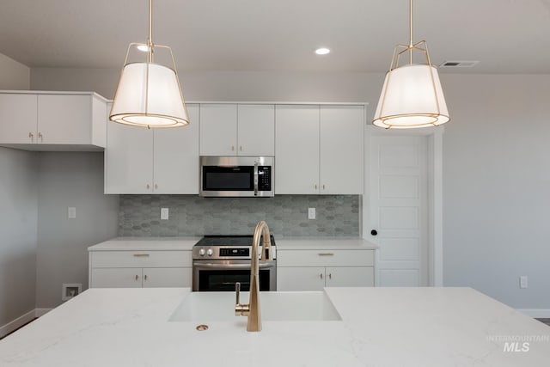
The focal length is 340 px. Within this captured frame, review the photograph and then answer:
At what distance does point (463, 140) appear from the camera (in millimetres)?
3672

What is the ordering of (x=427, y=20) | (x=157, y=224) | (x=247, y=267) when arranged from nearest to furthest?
1. (x=427, y=20)
2. (x=247, y=267)
3. (x=157, y=224)

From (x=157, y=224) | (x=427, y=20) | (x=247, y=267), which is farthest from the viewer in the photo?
(x=157, y=224)

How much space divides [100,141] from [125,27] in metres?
1.06

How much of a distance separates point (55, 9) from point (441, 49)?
3034 millimetres

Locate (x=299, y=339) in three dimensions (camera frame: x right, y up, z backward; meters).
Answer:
(0.08, -0.54, -1.18)

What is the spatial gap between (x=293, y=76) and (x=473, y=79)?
1934 mm

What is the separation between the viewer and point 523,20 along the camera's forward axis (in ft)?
8.15

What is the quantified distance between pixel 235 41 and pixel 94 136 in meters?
1.49

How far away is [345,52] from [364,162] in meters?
1.04

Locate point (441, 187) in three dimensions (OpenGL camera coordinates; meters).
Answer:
(1.77, -0.05, -3.65)

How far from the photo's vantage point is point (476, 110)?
367cm

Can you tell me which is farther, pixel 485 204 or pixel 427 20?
pixel 485 204

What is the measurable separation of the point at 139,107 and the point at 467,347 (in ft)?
4.57

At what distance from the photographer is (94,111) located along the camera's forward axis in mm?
3049

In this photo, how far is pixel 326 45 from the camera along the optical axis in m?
2.95

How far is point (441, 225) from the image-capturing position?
3641mm

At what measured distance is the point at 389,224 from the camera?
3754 mm

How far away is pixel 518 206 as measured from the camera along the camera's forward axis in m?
3.69

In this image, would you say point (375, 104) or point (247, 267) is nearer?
point (247, 267)

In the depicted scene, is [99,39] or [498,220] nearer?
[99,39]

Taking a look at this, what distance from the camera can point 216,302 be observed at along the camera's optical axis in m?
1.60

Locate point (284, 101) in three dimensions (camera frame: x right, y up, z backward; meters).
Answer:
(0.10, 0.82, -3.44)
